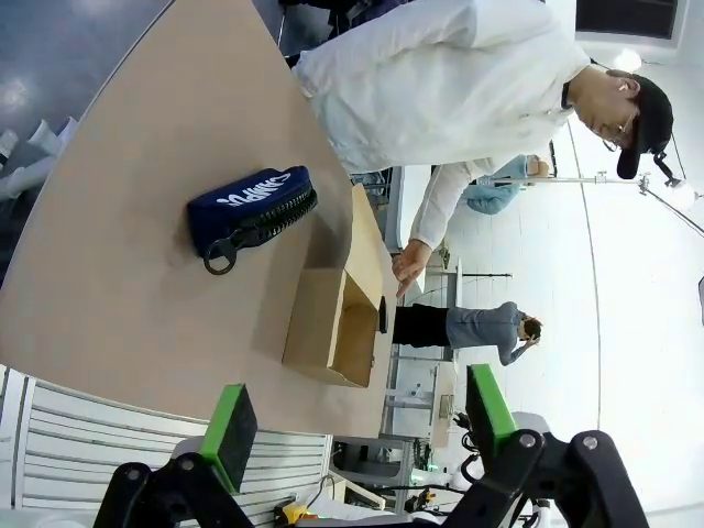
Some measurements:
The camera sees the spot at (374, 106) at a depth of 0.807 metres.
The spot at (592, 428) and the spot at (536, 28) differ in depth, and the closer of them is the spot at (536, 28).
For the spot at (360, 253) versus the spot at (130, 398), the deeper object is the spot at (360, 253).
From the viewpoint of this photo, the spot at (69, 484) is 0.380 metres away.
